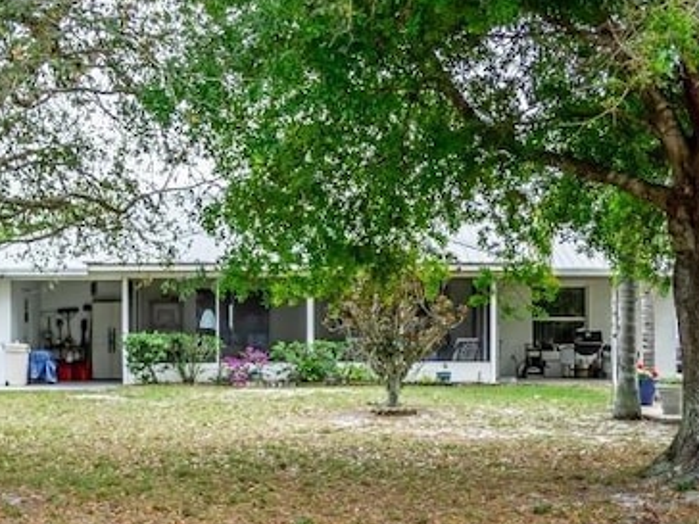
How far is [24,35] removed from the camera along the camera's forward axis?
7.52 metres

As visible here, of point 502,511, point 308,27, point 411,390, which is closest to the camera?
point 308,27

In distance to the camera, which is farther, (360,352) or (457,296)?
(457,296)

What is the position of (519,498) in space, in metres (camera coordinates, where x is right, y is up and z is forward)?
(1.41, -1.96, 8.70)

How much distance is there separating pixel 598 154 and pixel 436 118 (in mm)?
2076

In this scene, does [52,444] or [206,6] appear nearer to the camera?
[206,6]

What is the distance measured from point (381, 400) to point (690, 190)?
10708 mm

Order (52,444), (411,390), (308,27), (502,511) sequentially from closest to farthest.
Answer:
(308,27) < (502,511) < (52,444) < (411,390)

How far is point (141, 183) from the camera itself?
425 inches

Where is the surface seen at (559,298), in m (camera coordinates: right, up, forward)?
(5.17, -0.90, 26.04)

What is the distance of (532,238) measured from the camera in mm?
12036

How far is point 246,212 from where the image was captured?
9481 mm

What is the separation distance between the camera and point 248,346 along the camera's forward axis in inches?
965

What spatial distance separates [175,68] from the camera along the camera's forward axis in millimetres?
7694

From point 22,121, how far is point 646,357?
18.4 metres

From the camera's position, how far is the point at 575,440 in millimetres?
13022

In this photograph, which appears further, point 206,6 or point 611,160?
point 611,160

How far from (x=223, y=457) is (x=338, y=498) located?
2.87m

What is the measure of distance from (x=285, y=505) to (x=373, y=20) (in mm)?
3886

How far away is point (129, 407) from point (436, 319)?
537 centimetres

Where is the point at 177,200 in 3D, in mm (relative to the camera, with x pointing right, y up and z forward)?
(-1729, 616, 10624)

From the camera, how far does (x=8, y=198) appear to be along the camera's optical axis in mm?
10100

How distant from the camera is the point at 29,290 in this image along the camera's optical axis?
1018 inches
